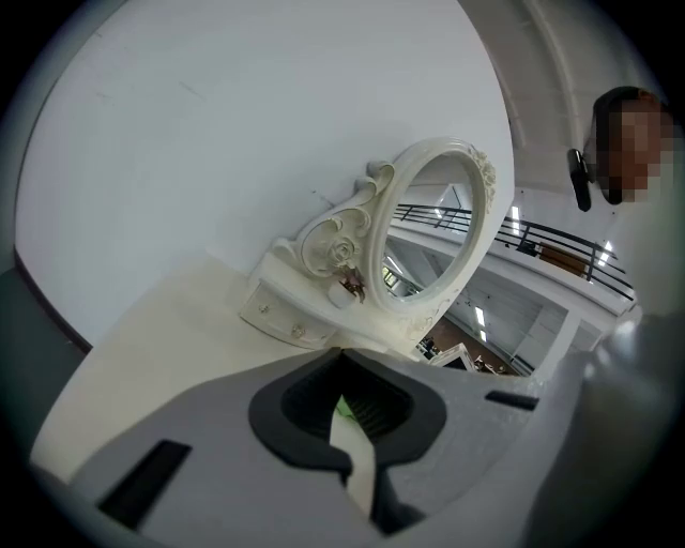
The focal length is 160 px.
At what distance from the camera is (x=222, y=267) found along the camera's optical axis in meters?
0.30

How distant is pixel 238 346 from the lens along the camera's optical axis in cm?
18.6

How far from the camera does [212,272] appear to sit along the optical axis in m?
0.26

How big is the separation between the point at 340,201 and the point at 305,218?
3.74 inches

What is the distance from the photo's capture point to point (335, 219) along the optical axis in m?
0.34

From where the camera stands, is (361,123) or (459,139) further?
(459,139)

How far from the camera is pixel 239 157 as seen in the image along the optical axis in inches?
9.84

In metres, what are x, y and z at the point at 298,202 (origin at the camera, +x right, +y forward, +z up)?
(-0.101, 0.336, 0.152)

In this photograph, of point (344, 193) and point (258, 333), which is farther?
point (344, 193)

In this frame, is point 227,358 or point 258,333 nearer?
point 227,358

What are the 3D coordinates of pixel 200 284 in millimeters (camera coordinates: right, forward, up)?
(-238, 216, -22)

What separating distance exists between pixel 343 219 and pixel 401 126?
1.029 feet

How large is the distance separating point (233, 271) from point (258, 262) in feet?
0.20

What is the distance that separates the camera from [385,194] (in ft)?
1.15

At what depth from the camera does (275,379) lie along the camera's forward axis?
2.54 inches

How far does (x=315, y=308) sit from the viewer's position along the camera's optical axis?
0.814ft

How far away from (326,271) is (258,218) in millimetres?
193
